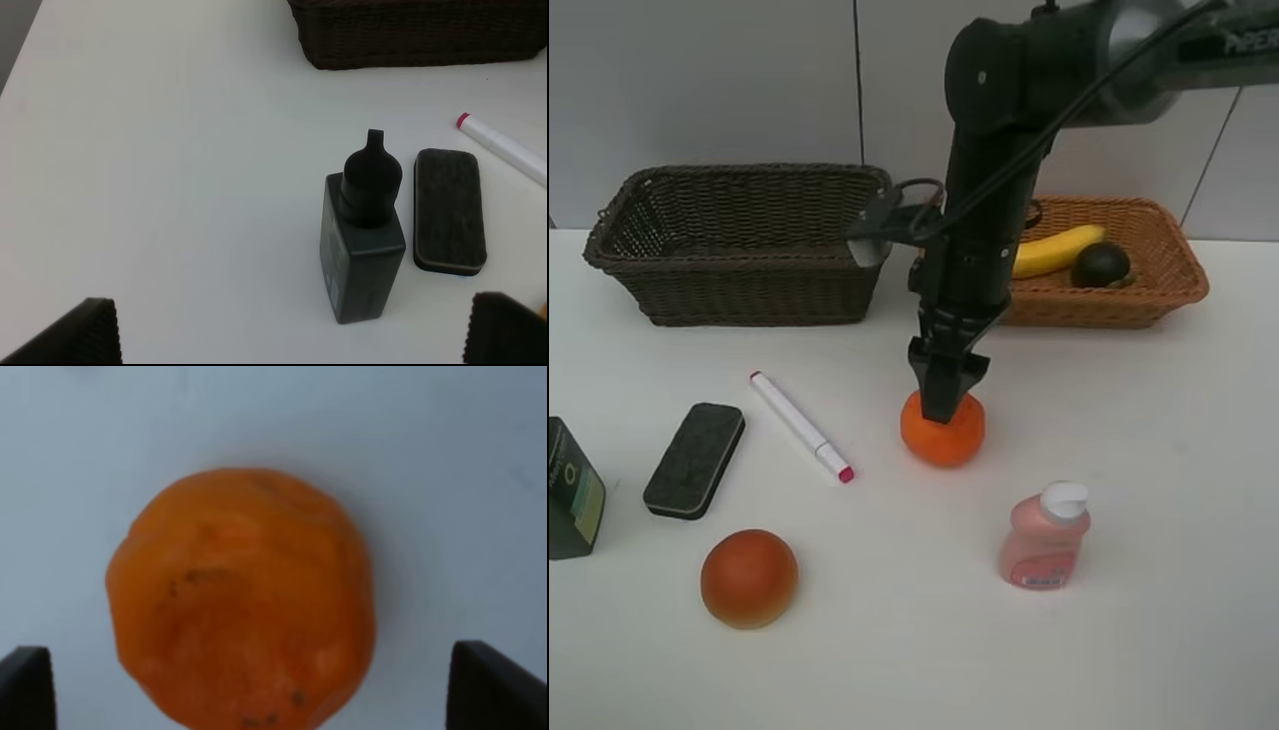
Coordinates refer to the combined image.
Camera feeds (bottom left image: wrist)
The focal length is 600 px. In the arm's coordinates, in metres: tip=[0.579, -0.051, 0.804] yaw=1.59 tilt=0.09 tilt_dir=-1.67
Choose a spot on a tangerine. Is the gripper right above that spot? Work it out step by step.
Tangerine: at (243, 603)
Where the gripper would land: (261, 611)
Offset right in the image ≈ -0.004 m
Offset up in the image ≈ 0.002 m
Image right, in the arm's axes = (cos(yaw), sin(yaw)) = (cos(1.59), sin(1.59)) = (-0.019, 1.000)
Image up, in the arm's axes = (-sin(yaw), cos(yaw)) = (-1.000, -0.019)
Move = offset right · image right + offset up · image up = -0.004 · (-0.019, 1.000) + 0.002 · (-1.000, -0.019) = (-0.002, -0.004) m
Target = tip + move = (0.579, -0.051) + (-0.002, -0.004) = (0.577, -0.055) m
Distance to move = √((-0.002)² + (-0.004)²) = 0.004 m
Lined up (within 0.02 m)? 0.004 < 0.02, so yes
